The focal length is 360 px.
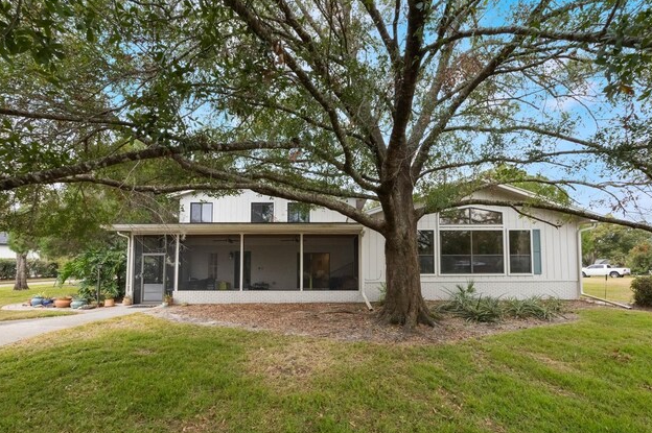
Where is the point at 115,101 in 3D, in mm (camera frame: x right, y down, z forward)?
(-3156, -1723, 5499)

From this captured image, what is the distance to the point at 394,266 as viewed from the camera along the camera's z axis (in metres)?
8.45

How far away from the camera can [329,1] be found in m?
5.11

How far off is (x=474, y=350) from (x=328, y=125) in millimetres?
4725

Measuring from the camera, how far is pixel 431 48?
162 inches

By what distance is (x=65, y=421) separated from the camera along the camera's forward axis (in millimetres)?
4340

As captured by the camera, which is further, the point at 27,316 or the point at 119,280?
the point at 119,280

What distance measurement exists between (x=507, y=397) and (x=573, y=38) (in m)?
4.33

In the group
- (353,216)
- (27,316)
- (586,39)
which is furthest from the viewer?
(27,316)

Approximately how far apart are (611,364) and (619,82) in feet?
17.9

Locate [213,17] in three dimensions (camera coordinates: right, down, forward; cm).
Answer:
(-95, -169, 310)

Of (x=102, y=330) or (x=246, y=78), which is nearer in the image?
(x=246, y=78)

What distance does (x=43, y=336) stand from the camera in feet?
25.6

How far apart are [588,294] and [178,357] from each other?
16.0 metres

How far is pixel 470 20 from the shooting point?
5244 millimetres

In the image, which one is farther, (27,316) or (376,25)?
(27,316)

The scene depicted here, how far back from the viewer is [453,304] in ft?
33.7

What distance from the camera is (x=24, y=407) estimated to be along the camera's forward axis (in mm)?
4636

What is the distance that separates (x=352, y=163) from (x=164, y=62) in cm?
366

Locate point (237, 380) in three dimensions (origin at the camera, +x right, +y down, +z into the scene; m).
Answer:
(-1.27, 2.37, 5.28)

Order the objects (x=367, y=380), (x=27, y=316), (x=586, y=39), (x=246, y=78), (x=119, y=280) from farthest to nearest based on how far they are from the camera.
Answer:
(x=119, y=280) → (x=27, y=316) → (x=367, y=380) → (x=246, y=78) → (x=586, y=39)

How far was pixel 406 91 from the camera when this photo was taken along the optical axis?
482 centimetres

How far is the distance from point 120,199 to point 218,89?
16.4 feet
